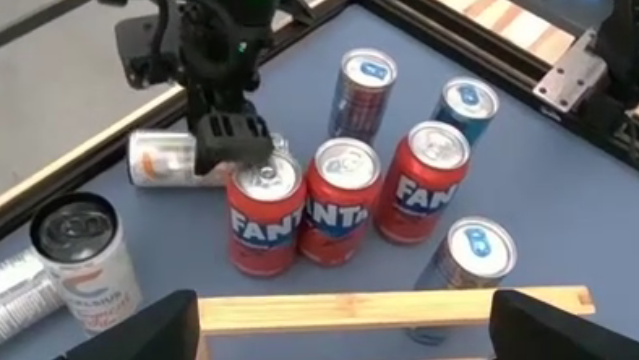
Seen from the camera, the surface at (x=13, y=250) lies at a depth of 46cm.
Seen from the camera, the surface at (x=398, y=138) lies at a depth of 62cm.
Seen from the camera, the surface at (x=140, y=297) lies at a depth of 41cm.
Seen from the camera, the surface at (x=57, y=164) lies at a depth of 51cm.
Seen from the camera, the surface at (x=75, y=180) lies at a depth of 51cm.
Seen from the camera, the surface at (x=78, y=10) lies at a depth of 183cm.
